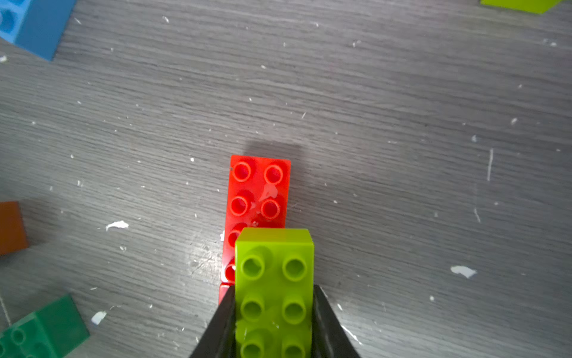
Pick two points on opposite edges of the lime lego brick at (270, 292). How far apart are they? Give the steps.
Real span: about 2.8 cm
Opposite edges: (235, 292), (312, 292)
Span in the image = 312 - 235 = 77 px
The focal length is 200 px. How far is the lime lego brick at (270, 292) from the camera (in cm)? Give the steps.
Depth = focal length * real span / span in the image = 200 * 2.8 / 77 = 7.3 cm
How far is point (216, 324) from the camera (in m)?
0.061
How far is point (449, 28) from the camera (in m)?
0.109
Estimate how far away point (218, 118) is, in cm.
12.3
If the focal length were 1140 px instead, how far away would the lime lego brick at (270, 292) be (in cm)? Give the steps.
Depth = focal length * real span / span in the image = 1140 * 2.8 / 77 = 41.5 cm
